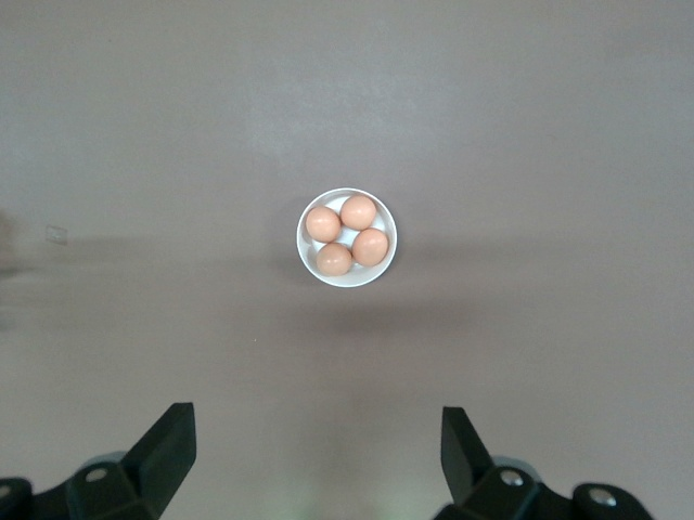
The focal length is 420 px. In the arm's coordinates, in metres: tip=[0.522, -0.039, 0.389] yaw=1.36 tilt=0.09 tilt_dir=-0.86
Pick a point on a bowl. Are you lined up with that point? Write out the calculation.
Bowl: at (360, 275)
Where the gripper would land: (353, 256)
Error right in the picture ≈ 0.008 m
Error up in the picture ≈ -0.025 m
Picture right, in the arm's axes = (cos(yaw), sin(yaw)) = (cos(1.36), sin(1.36)) = (0.209, 0.978)
Picture up, in the arm's axes = (-sin(yaw), cos(yaw)) = (-0.978, 0.209)
Move = error right × picture right + error up × picture up = 0.008 × (0.209, 0.978) + (-0.025) × (-0.978, 0.209) = (0.026, 0.003) m
Goal = tip + move = (0.522, -0.039) + (0.026, 0.003) = (0.548, -0.036) m
Length of the move = √(0.026² + 0.003²) = 0.026 m
Lined up (within 0.02 m)? 0.026 ≥ 0.02, so no
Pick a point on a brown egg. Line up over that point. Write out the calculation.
Brown egg: at (370, 248)
Where the gripper would land: (353, 256)
Error right in the picture ≈ 0.020 m
Error up in the picture ≈ 0.011 m
Picture right, in the arm's axes = (cos(yaw), sin(yaw)) = (cos(1.36), sin(1.36)) = (0.209, 0.978)
Picture up, in the arm's axes = (-sin(yaw), cos(yaw)) = (-0.978, 0.209)
Move = error right × picture right + error up × picture up = 0.020 × (0.209, 0.978) + 0.011 × (-0.978, 0.209) = (-0.007, 0.022) m
Goal = tip + move = (0.522, -0.039) + (-0.007, 0.022) = (0.515, -0.017) m
Length of the move = √((-0.007)² + 0.022²) = 0.023 m
Lined up already (within 0.02 m)? 0.023 ≥ 0.02, so no
